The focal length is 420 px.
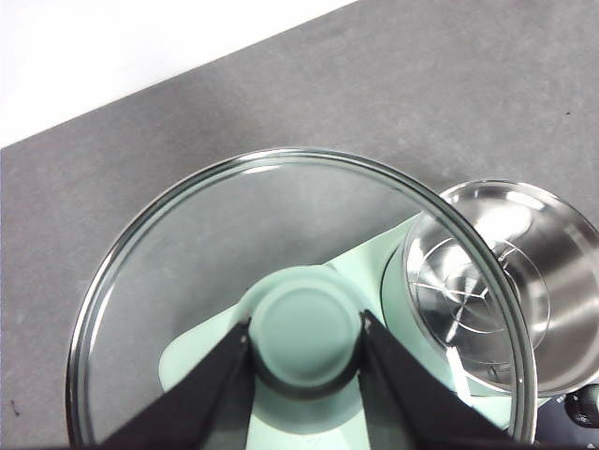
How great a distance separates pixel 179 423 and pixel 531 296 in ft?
1.15

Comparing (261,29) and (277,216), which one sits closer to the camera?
(277,216)

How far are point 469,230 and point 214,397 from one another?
4.73 inches

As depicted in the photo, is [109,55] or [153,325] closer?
[153,325]

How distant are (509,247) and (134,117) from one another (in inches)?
17.00

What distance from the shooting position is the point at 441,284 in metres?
0.33

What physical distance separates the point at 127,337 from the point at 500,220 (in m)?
0.36

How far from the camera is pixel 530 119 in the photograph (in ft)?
1.73

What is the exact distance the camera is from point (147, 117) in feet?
1.68

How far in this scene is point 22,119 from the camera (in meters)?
0.47

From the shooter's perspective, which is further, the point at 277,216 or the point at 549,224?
the point at 277,216

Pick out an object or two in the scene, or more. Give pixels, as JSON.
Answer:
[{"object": "glass lid", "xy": [235, 244]}, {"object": "small steamer", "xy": [510, 282]}]

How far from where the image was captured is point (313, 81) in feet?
1.77

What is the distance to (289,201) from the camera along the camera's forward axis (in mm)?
472

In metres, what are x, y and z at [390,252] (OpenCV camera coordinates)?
(0.078, 0.025, 0.395)

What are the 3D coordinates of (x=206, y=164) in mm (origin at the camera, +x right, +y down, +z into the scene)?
(-115, -70, 489)

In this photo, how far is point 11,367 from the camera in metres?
0.40

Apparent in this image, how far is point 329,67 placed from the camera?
54.8 cm
